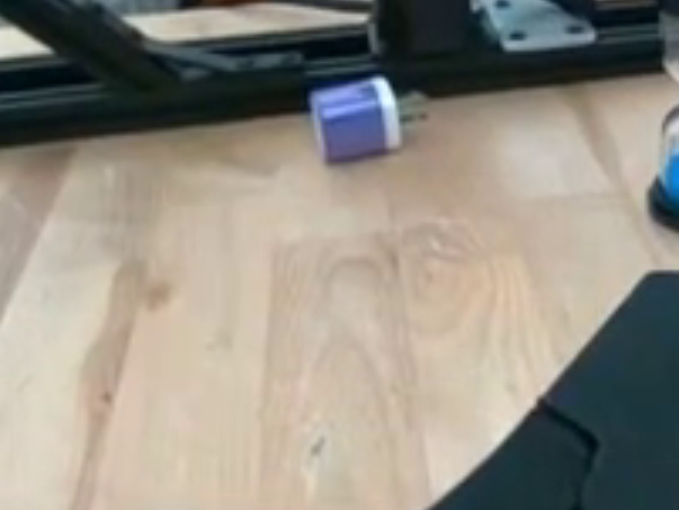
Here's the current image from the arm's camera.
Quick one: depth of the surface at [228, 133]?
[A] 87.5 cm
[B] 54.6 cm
B

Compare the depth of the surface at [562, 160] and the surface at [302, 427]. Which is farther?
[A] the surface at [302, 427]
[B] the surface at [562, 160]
B

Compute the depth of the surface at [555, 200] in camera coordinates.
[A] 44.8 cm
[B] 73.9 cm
A

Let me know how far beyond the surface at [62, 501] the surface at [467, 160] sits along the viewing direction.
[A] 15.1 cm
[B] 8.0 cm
A

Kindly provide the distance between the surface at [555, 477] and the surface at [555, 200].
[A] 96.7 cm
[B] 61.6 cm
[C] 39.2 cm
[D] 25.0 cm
C

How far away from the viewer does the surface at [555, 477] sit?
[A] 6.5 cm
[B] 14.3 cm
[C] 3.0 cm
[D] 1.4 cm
A

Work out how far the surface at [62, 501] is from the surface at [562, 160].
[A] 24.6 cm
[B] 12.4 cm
A

